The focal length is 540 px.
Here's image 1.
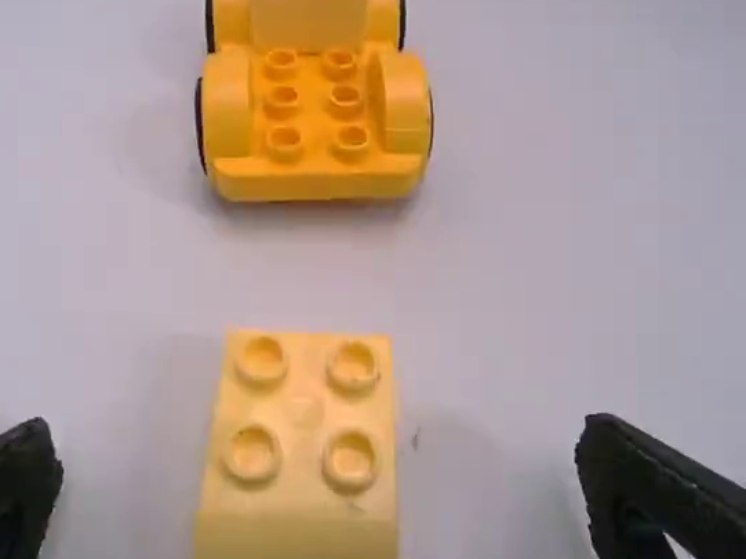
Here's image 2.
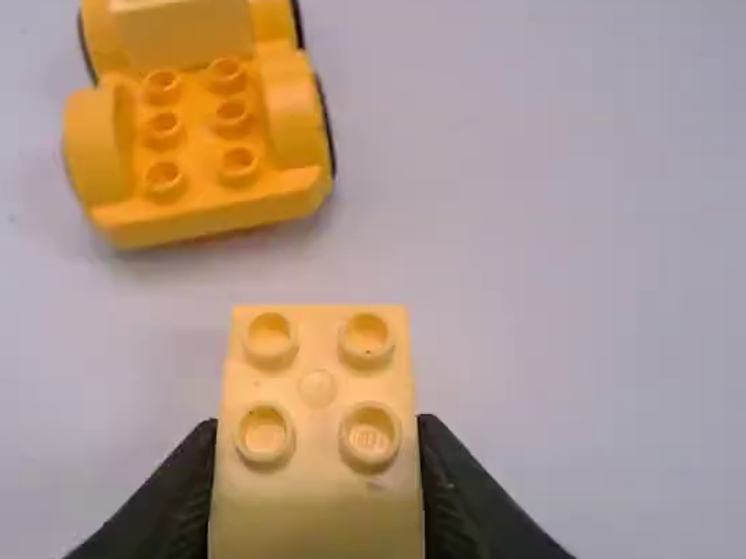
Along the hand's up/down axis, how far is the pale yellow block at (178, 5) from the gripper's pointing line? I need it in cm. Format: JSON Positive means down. {"down_cm": -6.9}
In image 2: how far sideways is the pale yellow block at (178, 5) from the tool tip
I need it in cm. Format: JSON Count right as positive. {"right_cm": -3.3}
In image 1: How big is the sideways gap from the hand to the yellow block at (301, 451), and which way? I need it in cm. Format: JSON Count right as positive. {"right_cm": -0.3}
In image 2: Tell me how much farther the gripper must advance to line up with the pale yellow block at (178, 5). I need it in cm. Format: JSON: {"estimate_cm": 7.0}
